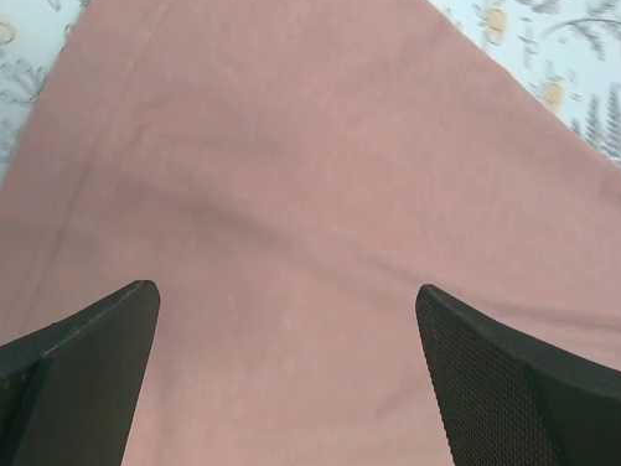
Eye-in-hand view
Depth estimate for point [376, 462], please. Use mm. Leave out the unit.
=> 273
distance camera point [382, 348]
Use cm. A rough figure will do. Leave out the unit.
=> 26
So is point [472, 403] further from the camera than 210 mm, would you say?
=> No
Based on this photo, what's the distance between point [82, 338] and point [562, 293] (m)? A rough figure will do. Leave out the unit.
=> 0.30
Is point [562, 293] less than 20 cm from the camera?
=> No
